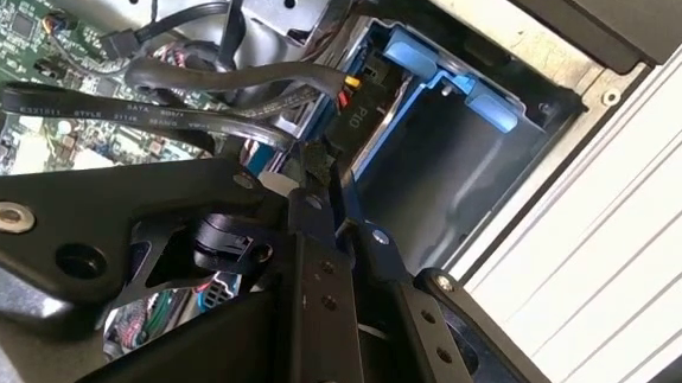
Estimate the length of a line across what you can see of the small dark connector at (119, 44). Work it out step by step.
Physical size ≈ 2.0 cm
Opposite edges: (102, 49), (139, 40)
Apparent size = √((139 - 102)² + (49 - 40)²) = 38 px
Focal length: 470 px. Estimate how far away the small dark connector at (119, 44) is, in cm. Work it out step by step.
Depth = focal length × physical size / apparent size = 470 × 2.0 / 38 = 24.7 cm
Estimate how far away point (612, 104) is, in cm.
13.4
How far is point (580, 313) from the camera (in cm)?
35.9
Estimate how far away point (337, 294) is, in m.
0.086
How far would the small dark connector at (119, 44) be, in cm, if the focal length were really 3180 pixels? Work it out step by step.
Depth = focal length × physical size / apparent size = 3180 × 2.0 / 38 = 167.4 cm
